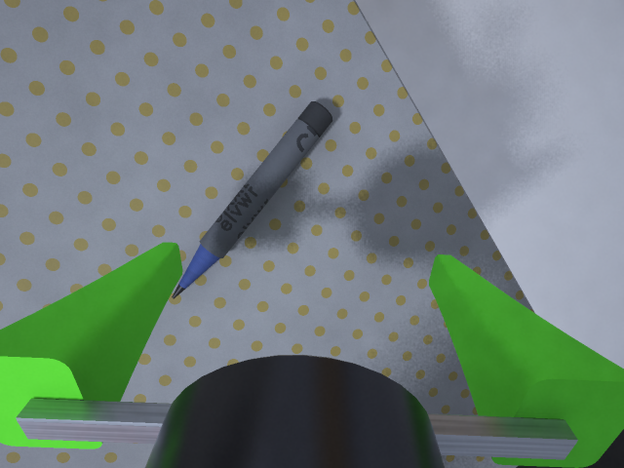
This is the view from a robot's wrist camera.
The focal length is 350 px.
What's the distance between the marker seen at column 257, row 191 and point column 222, row 365?
=> 10.6 cm
How far is point column 207, row 135 from where the picture was taken?
=> 18.6 cm
the depth at the marker seen at column 257, row 191?
=> 18.0 cm
Need to know how much deeper point column 621, row 248 is than point column 222, row 365.
=> 105.2 cm
Tell me how far into the scene point column 509, row 117 sits, measured from the camera.
=> 109.8 cm
Tell me the distance from the viewpoint to point column 280, row 340.
=> 21.1 cm
Guess how far point column 363, row 191 is from the lens.
=> 20.7 cm
Camera distance of point column 149, row 116?
=> 17.9 cm
